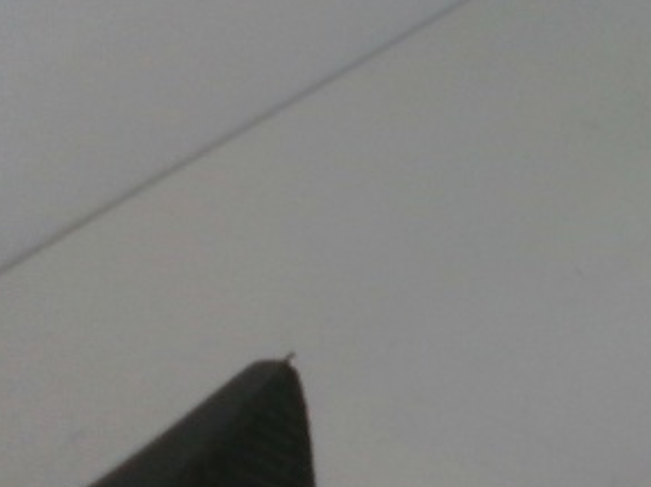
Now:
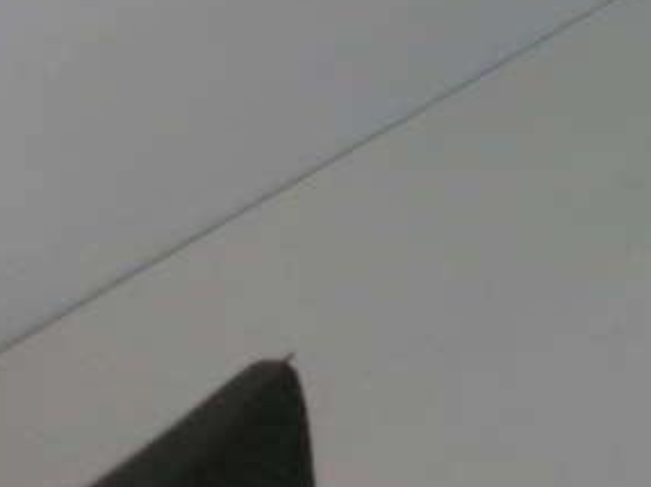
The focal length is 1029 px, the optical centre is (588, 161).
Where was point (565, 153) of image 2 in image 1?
[524, 97]
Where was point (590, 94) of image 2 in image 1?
[549, 37]
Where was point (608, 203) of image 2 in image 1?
[569, 148]
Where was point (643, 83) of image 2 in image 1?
[602, 25]
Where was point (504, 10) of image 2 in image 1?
out of view
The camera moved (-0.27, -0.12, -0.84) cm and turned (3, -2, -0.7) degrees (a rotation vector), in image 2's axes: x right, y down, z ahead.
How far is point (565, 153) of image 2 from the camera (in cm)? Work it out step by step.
Match in image 1: (524, 97)
Lens distortion: small
Without the rotation = (524, 97) rotated by (-3, 2, 0.7) degrees = (561, 150)
Shift in x = 561 − 565 = -4 px, too small to triangulate
Depth by eye ≈ 70.3 cm
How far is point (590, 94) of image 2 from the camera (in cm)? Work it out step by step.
Match in image 1: (549, 37)
Lens distortion: small
Without the rotation = (549, 37) rotated by (-3, 2, 0.7) degrees = (586, 91)
Shift in x = 586 − 590 = -4 px, too small to triangulate
Depth by eye ≈ 73.4 cm
